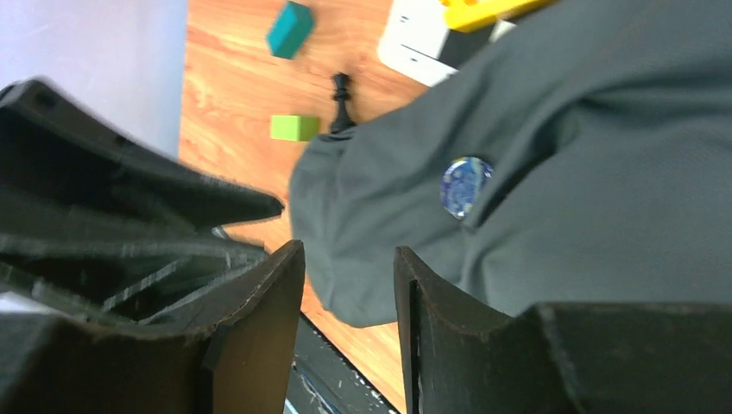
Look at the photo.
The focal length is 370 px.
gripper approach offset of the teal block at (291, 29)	27.7 centimetres
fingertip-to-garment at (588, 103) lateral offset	right: 10.2 centimetres
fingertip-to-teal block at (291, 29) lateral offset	left: 6.4 centimetres
